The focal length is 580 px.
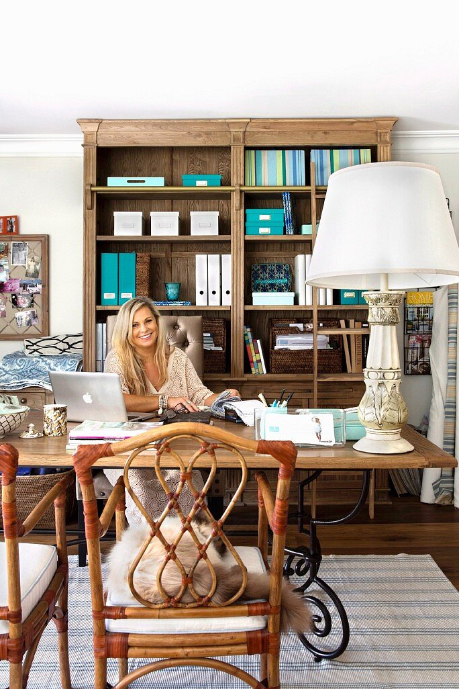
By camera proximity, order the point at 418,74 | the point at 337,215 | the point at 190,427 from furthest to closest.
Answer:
the point at 418,74 > the point at 337,215 > the point at 190,427

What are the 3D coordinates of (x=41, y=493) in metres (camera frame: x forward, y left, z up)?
(2.94, 0.96, -0.76)

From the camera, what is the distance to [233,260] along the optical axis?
3.77 meters

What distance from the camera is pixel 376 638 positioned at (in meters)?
2.03

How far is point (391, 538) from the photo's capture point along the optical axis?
305 cm

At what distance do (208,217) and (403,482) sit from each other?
7.25ft

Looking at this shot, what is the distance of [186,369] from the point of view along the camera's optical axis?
2.87 metres

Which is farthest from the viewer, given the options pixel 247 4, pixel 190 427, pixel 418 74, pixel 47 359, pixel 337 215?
pixel 47 359

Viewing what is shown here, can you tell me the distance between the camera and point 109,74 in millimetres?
3095

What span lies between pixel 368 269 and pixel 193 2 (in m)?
1.53

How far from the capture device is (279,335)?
386 cm

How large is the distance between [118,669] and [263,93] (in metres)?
2.93

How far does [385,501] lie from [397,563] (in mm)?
1021

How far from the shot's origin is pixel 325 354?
12.5ft

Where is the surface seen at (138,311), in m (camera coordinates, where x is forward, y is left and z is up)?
(2.73, 0.43, 0.15)

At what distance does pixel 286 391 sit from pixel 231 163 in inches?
59.7

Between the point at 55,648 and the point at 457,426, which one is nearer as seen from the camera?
the point at 55,648

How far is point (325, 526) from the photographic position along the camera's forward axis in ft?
10.7

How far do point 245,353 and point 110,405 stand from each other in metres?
1.96

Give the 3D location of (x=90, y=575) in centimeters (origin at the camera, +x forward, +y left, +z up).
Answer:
(125, 30, -50)

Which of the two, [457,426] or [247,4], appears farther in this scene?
[457,426]

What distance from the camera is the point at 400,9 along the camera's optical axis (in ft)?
7.99

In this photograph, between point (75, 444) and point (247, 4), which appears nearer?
point (75, 444)
